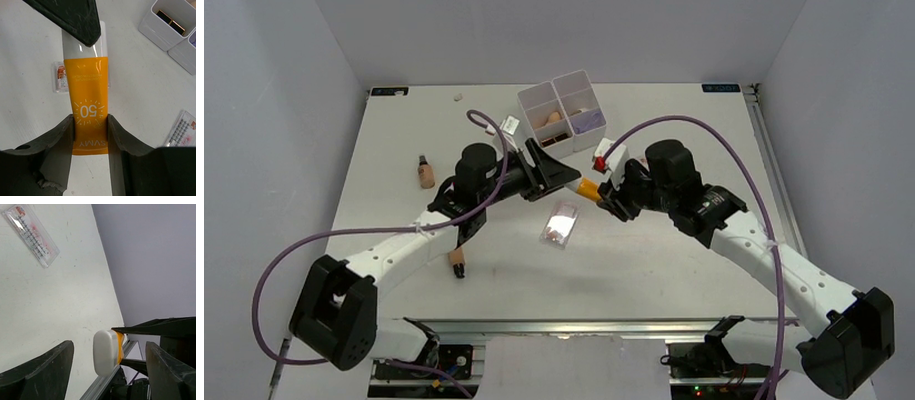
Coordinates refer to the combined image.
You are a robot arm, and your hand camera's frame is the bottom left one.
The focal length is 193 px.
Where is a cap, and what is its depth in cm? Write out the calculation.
Position in the image: (104, 353)
Edge pixels: (107, 375), (108, 329)
Span in the image = √((108 − 107)² + (375 − 329)²) = 46 px
Actual span ≈ 4.3 cm
Depth = focal length × actual span / span in the image = 193 × 4.3 / 46 = 18.0 cm
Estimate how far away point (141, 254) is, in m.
0.675
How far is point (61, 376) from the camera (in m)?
0.115
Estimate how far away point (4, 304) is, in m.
0.316
